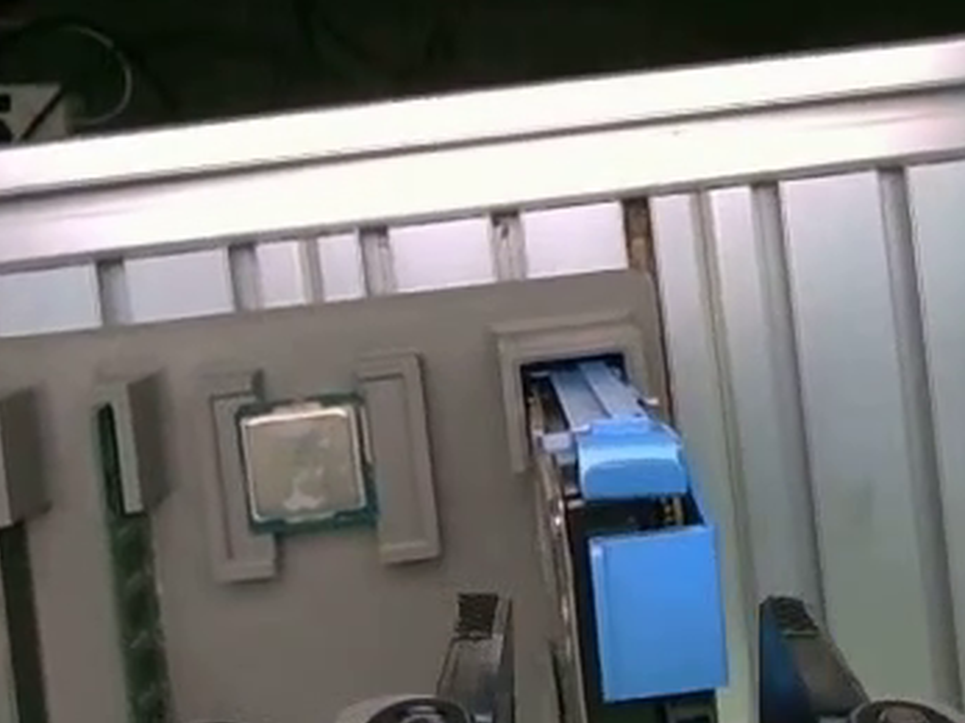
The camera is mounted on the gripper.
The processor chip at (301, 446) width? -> About 3.4 centimetres across.
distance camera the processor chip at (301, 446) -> 31.0 centimetres or so.
